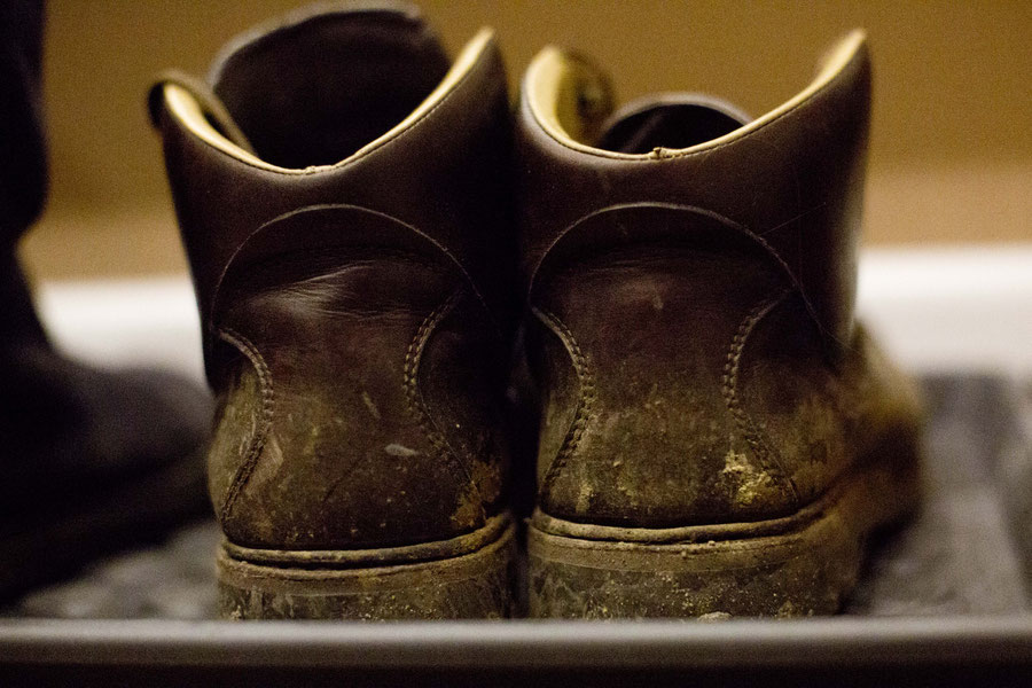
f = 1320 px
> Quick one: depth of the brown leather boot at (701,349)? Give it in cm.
About 35.8 cm from the camera.
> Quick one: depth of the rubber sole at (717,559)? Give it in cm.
About 35.5 cm from the camera.
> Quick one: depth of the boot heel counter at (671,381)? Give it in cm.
About 35.8 cm from the camera.
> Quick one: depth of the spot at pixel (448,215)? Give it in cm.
About 37.2 cm from the camera.
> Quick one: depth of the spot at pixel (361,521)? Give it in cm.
About 35.9 cm from the camera.
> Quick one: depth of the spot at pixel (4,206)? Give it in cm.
About 43.8 cm from the camera.
